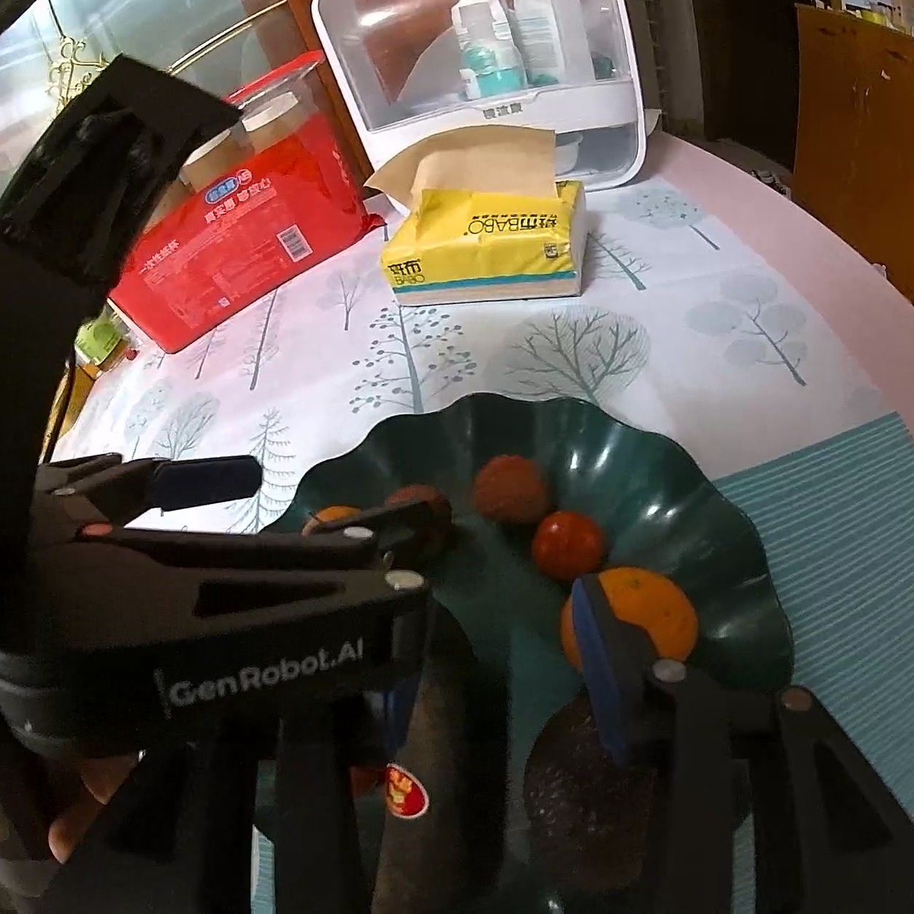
<question>If the red fruit at (570,542) and the red package swapped places, would the red fruit at (570,542) look bigger to the camera afterward?</question>
<answer>no</answer>
<question>To correct an aim that landed on the red package when the red fruit at (570,542) was the target, which way in the image should it move, right or left?</question>
<answer>right</answer>
<question>Trading the positions of the red package and the red fruit at (570,542), which of them, the red package or the red fruit at (570,542), moves to the right?</question>
<answer>the red package</answer>
